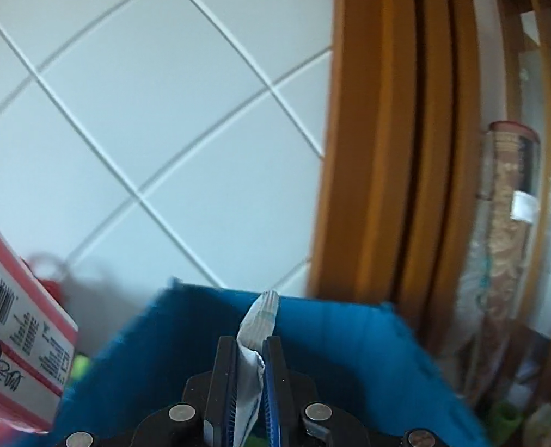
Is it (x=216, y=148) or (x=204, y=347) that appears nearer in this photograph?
(x=204, y=347)

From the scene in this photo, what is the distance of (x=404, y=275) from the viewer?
2.745 feet

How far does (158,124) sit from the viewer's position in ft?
2.323

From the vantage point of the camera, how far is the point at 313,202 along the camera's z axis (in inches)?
33.92

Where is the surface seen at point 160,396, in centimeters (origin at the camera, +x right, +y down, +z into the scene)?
(-16.3, 24.6, 41.3)

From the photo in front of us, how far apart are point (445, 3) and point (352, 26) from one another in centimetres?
36.4

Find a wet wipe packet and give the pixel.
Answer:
(251, 377)

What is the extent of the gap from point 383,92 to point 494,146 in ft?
1.700

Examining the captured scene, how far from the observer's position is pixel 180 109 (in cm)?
72.0

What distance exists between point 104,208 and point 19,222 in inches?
8.78

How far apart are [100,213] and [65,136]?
0.667 ft

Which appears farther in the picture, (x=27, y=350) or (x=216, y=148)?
(x=216, y=148)

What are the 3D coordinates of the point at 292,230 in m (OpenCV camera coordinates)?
(0.043, 0.017, 0.854)

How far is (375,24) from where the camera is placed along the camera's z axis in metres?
0.721

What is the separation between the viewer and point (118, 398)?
0.290m

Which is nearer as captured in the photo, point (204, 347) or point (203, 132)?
point (204, 347)

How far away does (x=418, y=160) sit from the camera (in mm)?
809

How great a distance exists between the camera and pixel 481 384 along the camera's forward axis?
0.971m
